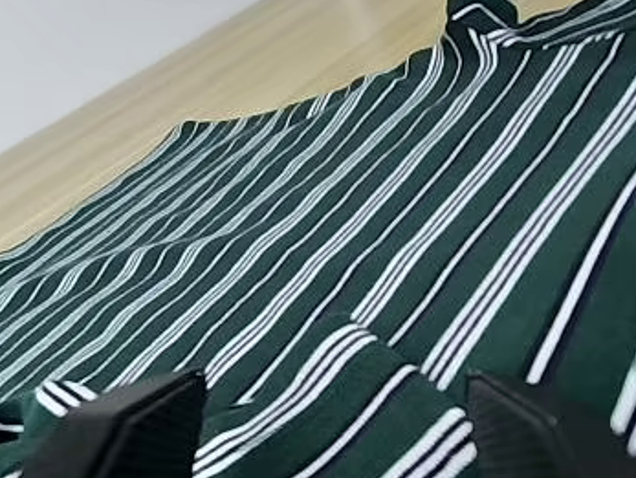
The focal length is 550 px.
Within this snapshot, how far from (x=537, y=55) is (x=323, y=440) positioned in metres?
0.221

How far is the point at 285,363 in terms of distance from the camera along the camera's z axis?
0.160 m

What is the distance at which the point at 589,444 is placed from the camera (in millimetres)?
65

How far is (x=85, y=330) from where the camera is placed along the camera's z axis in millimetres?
238

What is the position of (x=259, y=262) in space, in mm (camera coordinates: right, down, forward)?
(-24, 10, 224)

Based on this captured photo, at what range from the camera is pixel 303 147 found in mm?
311

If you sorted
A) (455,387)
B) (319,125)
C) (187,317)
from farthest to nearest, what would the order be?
1. (319,125)
2. (187,317)
3. (455,387)

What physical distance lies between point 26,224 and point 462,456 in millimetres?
397

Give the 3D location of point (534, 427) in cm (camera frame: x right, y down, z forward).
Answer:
(2.9, 2.5, 7.1)

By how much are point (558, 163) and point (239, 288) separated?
12.0cm

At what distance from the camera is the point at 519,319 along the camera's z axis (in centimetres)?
13.6

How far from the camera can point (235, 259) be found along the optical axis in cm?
23.5

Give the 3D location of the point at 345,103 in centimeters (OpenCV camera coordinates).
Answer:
(1.6, -7.7, 33.7)

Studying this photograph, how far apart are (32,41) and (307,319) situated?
0.689 m

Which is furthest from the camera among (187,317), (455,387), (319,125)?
(319,125)

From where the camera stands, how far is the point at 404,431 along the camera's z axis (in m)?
0.107

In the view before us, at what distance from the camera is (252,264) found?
0.225 meters

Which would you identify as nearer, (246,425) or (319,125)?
(246,425)

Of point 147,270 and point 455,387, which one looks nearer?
point 455,387

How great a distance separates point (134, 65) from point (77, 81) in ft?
0.275

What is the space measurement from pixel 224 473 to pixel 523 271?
94 millimetres

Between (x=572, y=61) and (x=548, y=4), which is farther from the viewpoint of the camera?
(x=548, y=4)

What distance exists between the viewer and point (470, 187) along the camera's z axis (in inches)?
7.99
